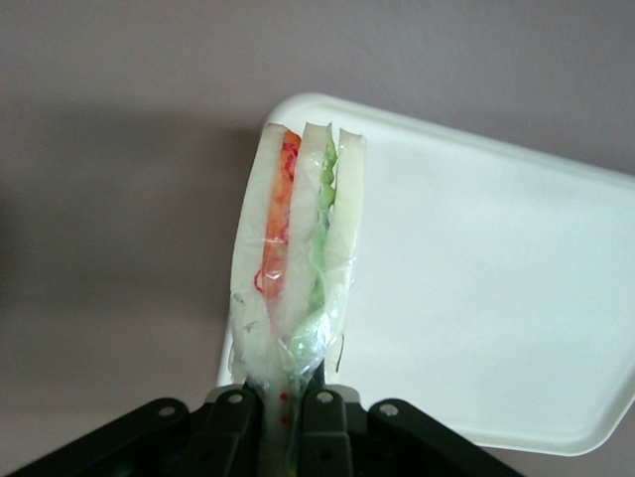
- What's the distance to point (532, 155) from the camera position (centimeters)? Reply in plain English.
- Along the camera's viewing axis, point (532, 155) is 28.3 centimeters out.
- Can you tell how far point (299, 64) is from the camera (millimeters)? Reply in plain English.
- Point (299, 64) appears at a camera distance of 248 millimeters.
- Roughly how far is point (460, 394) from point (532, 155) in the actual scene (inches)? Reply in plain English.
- A straight line from point (460, 394) to point (532, 155) would be 8.7 inches long.
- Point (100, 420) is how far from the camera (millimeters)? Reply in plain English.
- Point (100, 420) has a depth from the camera of 336 millimeters.
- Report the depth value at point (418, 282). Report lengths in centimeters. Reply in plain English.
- From the lens, point (418, 282) is about 31.3 centimeters away.
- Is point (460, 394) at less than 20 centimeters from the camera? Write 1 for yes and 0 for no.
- 0
